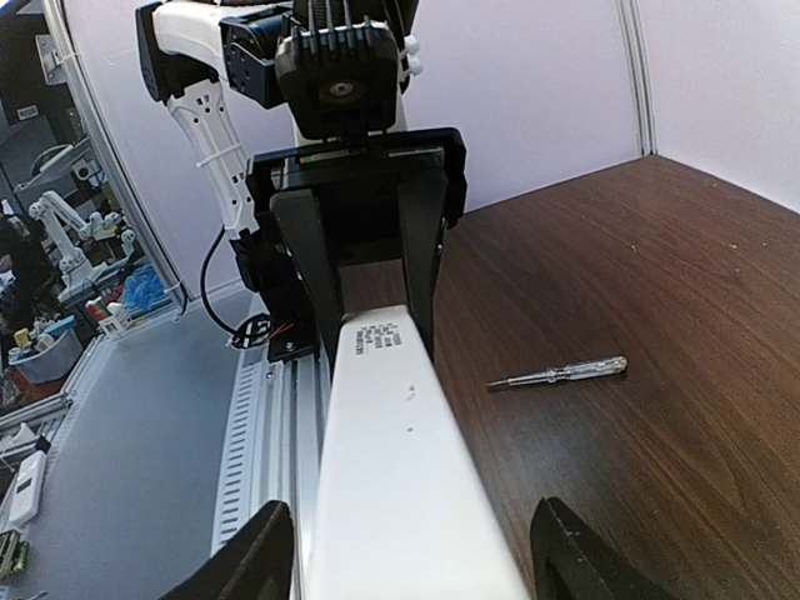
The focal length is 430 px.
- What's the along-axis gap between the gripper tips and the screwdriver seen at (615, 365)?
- 0.228 m.
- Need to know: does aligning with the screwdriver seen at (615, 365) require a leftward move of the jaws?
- No.
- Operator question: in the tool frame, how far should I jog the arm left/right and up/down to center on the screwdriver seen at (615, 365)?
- Right by 0.184 m, then down by 0.106 m.
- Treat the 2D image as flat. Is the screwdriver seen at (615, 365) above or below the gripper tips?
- Above.
